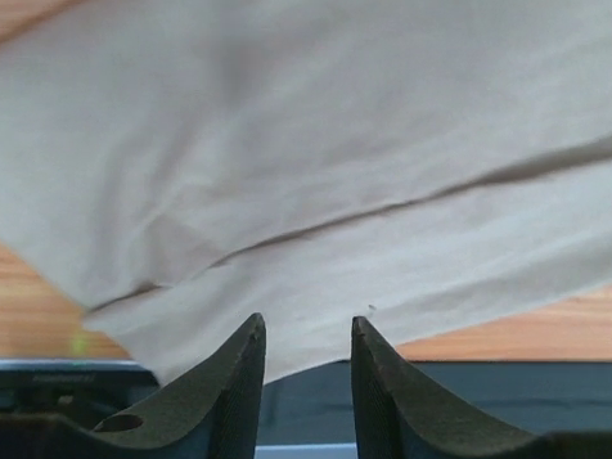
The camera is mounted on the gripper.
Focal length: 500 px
[request] What is the depth value of the cloth at pixel (341, 139) in inches?
[reply] Somewhere near 8 inches.
[request] Checking: how far is the cloth at pixel (341, 139) from the surface at (26, 221) in inches?
[reply] About 5 inches.
[request] Please tell me the depth of the surface at (214, 440) as seen from the camera. [inches]
[reply] Around 3 inches.
[request] What depth does the camera see the surface at (175, 147) at in inches?
[reply] Roughly 8 inches.
